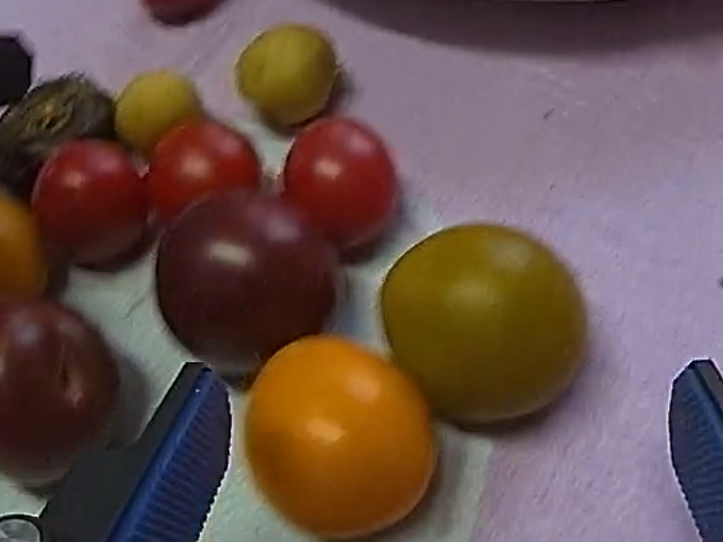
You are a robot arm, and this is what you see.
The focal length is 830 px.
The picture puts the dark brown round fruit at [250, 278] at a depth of 15 cm.
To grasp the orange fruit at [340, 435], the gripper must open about 4 cm.
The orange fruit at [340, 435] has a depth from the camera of 13 cm.
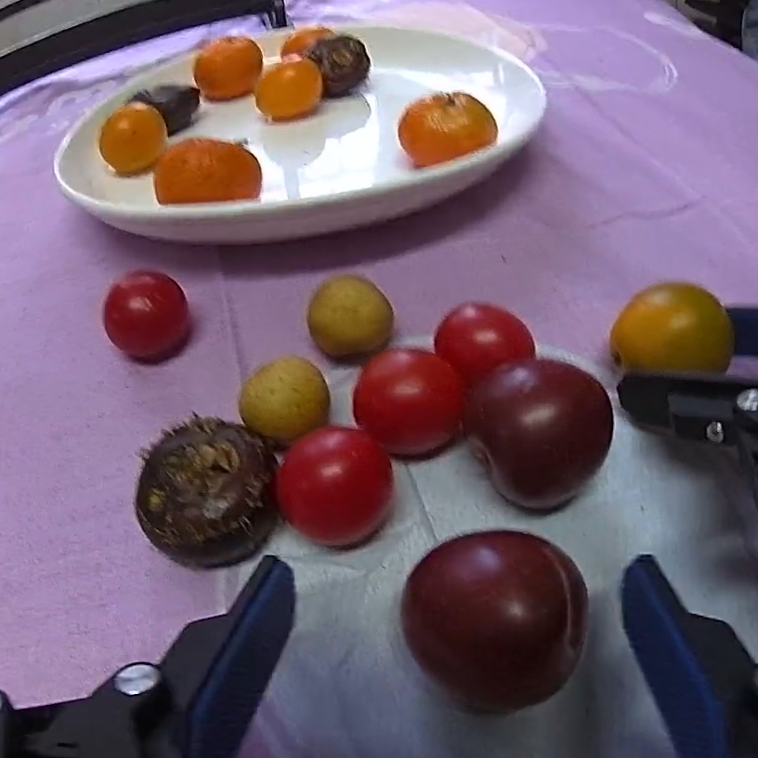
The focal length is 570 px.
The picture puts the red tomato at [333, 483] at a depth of 13 cm.
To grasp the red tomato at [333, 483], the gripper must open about 3 cm.
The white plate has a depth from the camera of 24 cm.
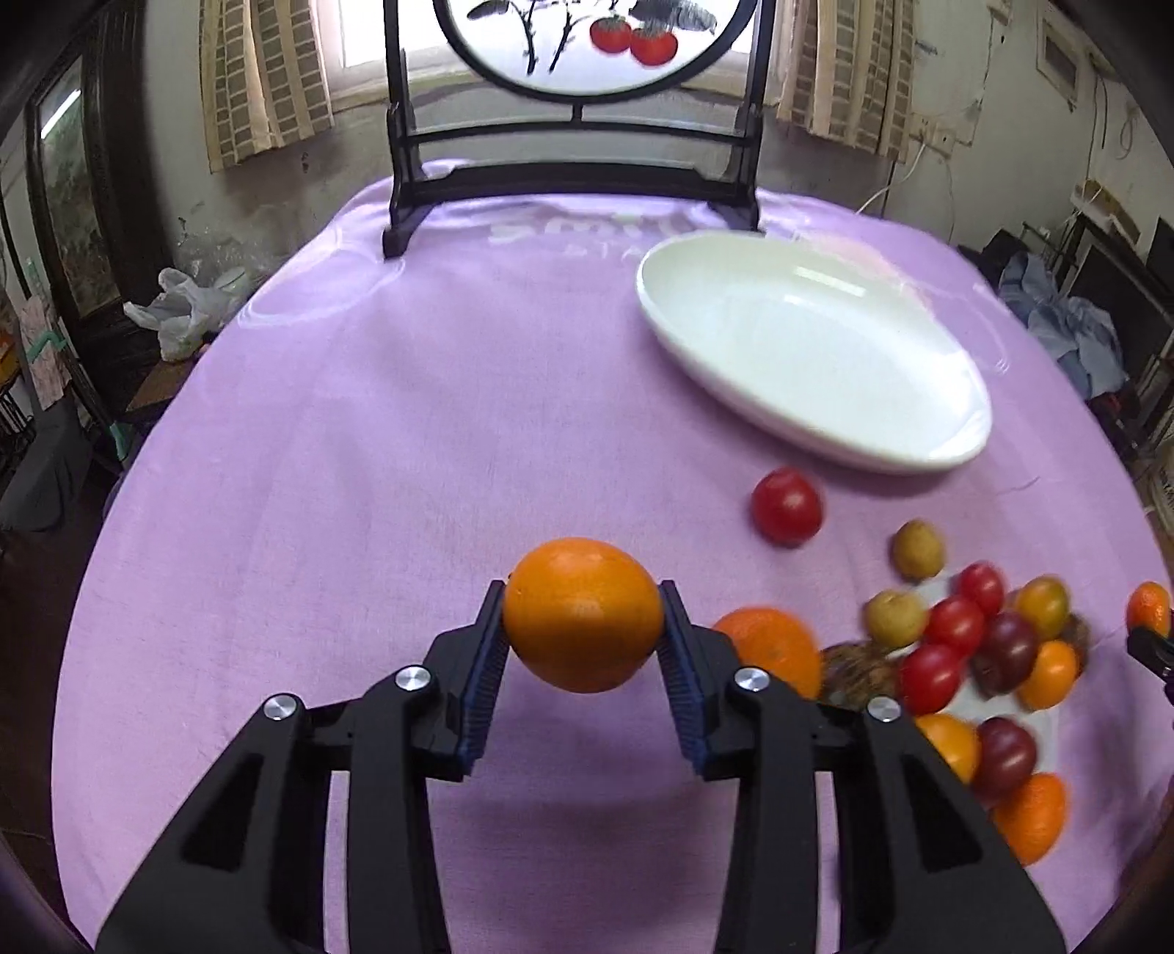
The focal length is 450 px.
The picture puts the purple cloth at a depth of 20 cm.
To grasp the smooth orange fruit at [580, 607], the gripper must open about 4 cm.
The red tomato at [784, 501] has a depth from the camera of 17 cm.
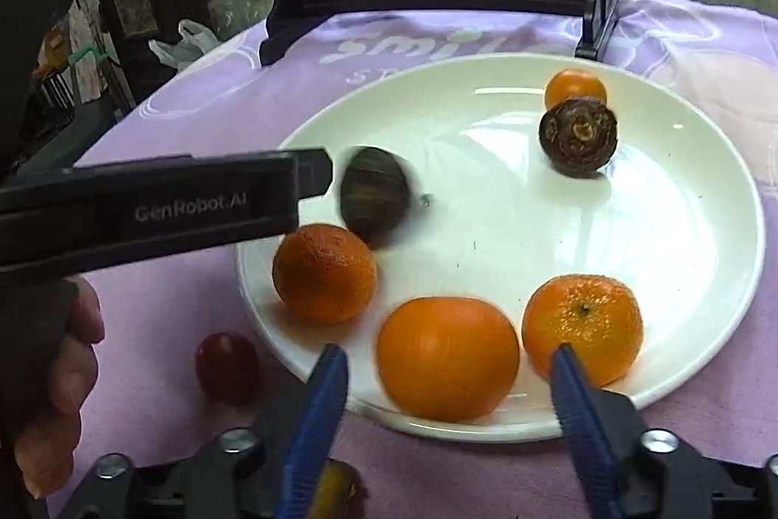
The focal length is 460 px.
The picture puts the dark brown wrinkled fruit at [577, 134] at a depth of 23 cm.
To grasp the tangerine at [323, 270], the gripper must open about 4 cm.
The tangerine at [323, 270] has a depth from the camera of 17 cm.
